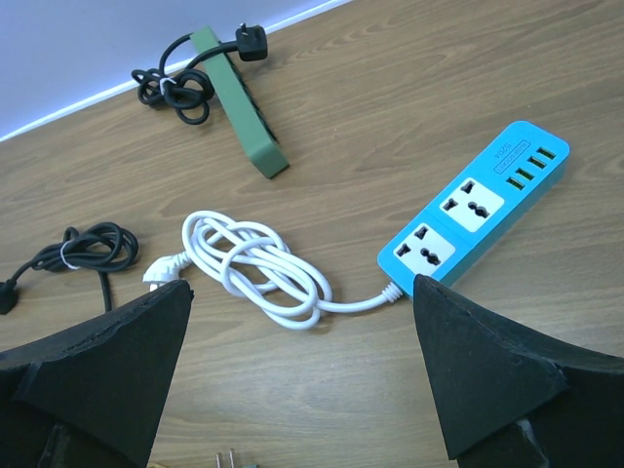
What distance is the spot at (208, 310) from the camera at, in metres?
0.377 metres
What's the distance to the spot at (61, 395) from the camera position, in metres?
0.074 metres
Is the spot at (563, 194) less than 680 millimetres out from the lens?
Yes
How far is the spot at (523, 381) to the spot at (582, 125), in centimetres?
31.4 centimetres
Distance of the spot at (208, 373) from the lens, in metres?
0.351 metres
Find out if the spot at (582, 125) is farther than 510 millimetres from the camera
No
